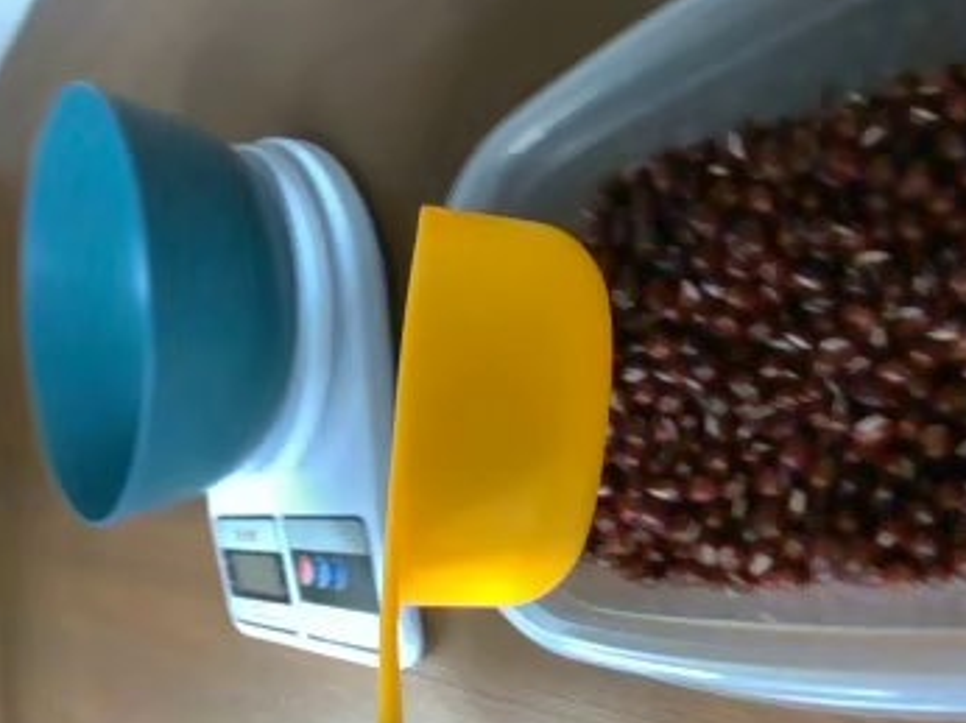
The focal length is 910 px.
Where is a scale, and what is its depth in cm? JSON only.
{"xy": [297, 506], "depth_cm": 39.1}
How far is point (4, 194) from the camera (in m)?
0.883
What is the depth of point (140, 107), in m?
0.322
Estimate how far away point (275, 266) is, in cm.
33.1
